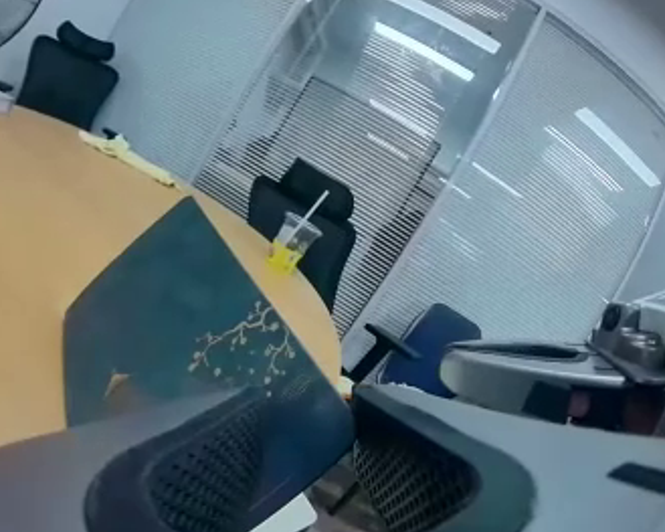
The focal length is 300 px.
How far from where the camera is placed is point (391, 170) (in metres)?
1.37

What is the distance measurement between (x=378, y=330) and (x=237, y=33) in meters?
1.57

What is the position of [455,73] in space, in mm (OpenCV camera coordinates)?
(611, -908, 1257)

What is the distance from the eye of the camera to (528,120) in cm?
123.8

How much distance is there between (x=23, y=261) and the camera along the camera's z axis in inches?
8.28

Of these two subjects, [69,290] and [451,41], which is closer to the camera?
[69,290]

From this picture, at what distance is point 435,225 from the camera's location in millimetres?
1364

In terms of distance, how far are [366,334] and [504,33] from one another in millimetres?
1672

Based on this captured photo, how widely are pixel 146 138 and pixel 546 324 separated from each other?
7.550 feet

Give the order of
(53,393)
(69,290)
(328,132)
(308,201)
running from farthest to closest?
(328,132)
(308,201)
(69,290)
(53,393)

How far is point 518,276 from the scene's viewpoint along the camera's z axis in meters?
1.36

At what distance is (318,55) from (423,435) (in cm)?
162.7

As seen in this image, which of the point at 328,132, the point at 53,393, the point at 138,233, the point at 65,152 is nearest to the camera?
the point at 53,393

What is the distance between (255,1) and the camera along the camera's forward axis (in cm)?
121.6

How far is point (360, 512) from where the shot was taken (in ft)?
3.30

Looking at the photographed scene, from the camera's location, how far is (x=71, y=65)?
1056 mm

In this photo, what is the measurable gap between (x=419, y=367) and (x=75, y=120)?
2081 millimetres

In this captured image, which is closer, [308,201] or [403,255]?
[308,201]

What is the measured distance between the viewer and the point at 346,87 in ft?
4.31

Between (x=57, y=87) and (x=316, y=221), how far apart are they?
151.7cm

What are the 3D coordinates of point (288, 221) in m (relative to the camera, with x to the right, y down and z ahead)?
(-0.102, -0.102, 0.687)

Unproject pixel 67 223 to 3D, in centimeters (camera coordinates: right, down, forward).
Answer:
(-34.0, -4.8, 30.8)

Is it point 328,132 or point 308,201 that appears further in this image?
point 328,132
